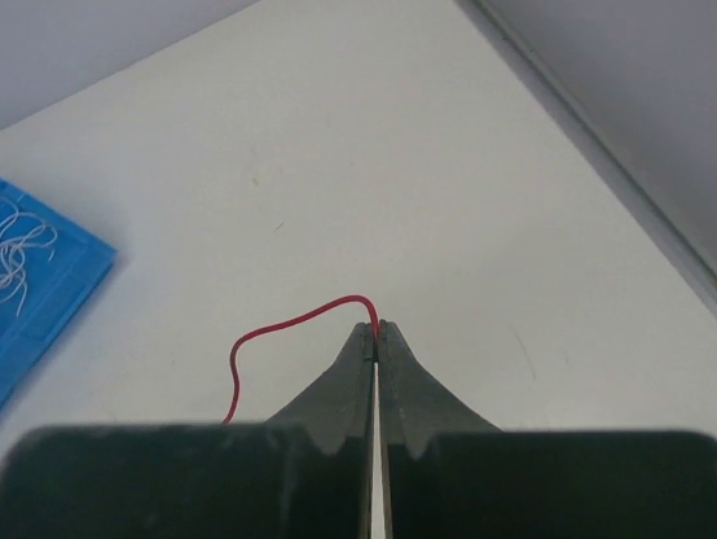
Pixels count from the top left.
<question>From this vantage point, how far off is the spot at pixel [184, 306]? Use a full sentence.</question>
<answer>The spot at pixel [184, 306] is at a depth of 48.8 cm.</answer>
<question>Please report the distance between the lens and the spot at pixel [71, 130]. Use a full sentence.</question>
<answer>The photo places the spot at pixel [71, 130] at a depth of 65.0 cm.</answer>
<question>So how far away from us is the spot at pixel [695, 128] in this picture? Use a full sentence.</question>
<answer>The spot at pixel [695, 128] lies at roughly 37.7 cm from the camera.</answer>
<question>farther from camera: the spot at pixel [351, 434] or the spot at pixel [375, 183]? Use a full sentence.</question>
<answer>Between the spot at pixel [351, 434] and the spot at pixel [375, 183], the object deeper in the scene is the spot at pixel [375, 183].</answer>
<question>Determine whether the spot at pixel [535, 439] is positioned farther from the camera than the spot at pixel [16, 386]. Yes or no?</question>
<answer>No</answer>
